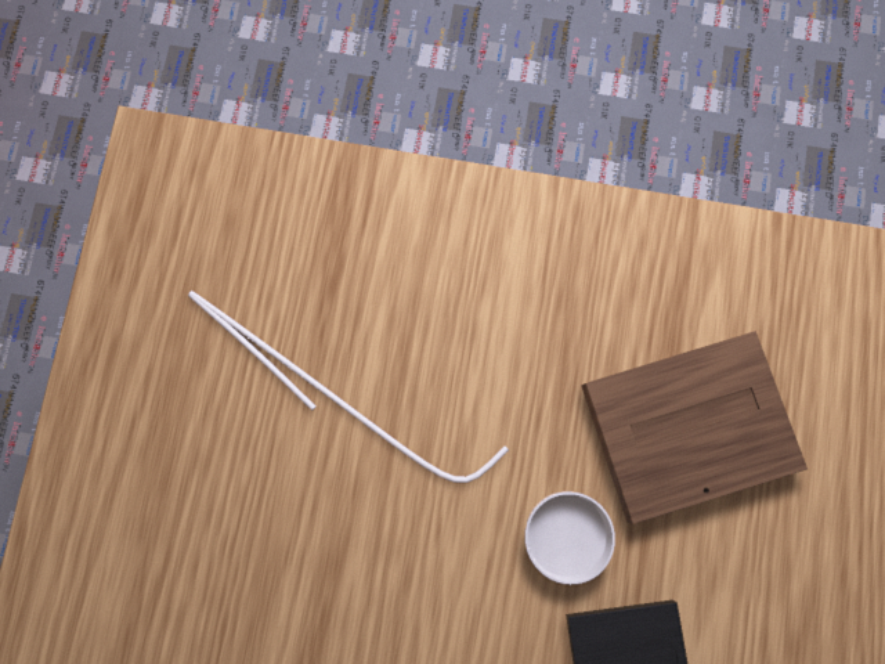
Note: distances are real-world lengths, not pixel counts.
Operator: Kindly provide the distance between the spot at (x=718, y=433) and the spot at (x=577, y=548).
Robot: Approx. 16.4 cm
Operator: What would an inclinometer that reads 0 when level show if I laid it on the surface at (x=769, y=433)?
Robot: Approx. 0°
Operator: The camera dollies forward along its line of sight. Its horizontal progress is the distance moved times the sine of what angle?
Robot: Approx. 9°
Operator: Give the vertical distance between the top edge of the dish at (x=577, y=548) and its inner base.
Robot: Approx. 1.9 cm
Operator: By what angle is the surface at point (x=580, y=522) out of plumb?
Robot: Approx. 90°
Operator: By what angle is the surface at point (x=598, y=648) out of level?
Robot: Approx. 0°
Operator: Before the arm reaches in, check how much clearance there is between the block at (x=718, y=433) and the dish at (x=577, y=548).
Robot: Approx. 1.7 cm
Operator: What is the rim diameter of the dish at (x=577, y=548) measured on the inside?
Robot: Approx. 7.5 cm
